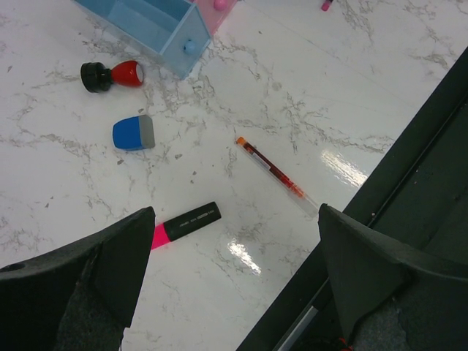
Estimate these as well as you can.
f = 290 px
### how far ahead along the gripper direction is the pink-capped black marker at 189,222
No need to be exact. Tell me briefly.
Something like 4 inches.

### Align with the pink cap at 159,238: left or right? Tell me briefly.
Confirmed: left.

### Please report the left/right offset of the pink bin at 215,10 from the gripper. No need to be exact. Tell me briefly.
1 inch to the left, approximately.

